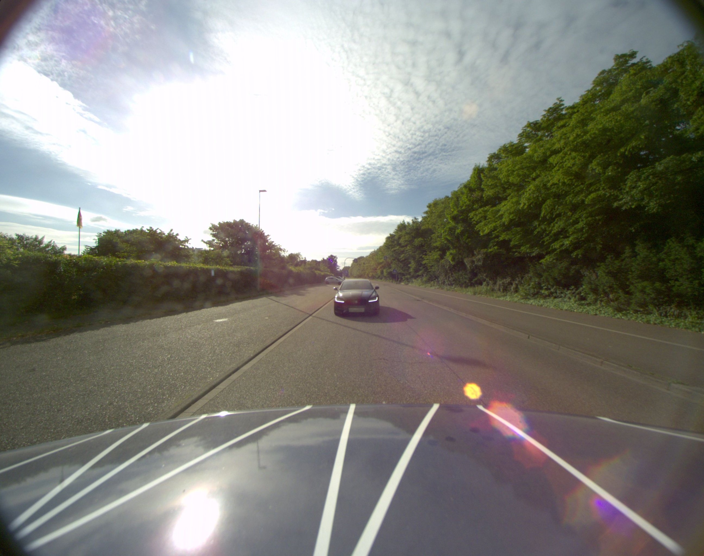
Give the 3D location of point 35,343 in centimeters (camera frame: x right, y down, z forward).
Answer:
(-718, 141, 558)

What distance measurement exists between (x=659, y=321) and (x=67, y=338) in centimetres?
1642

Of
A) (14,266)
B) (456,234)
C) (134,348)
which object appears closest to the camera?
(134,348)

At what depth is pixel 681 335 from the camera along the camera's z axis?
20.8 ft

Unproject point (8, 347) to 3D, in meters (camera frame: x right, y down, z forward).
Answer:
(-7.28, 1.42, 5.22)

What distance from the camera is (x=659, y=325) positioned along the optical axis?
290 inches

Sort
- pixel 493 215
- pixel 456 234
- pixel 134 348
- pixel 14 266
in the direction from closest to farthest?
pixel 134 348, pixel 14 266, pixel 493 215, pixel 456 234

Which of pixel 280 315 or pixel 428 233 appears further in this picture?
pixel 428 233

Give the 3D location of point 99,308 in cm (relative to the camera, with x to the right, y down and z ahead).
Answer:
(-887, 97, 863)

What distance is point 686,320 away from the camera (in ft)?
23.6

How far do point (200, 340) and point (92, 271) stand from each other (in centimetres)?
611

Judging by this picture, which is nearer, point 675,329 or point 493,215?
point 675,329

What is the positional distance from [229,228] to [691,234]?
3928 cm

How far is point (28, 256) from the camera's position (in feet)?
24.7

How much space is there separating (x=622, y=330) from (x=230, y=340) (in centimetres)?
1091

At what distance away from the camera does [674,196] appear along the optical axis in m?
8.69

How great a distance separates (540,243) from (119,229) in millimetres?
53662

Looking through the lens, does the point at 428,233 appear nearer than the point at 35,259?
No

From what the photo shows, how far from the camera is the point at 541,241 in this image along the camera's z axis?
1414cm

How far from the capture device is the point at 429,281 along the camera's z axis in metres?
36.2

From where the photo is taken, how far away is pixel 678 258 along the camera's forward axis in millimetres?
7508

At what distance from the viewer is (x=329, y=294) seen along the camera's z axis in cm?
2368

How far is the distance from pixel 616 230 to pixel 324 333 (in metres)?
11.8
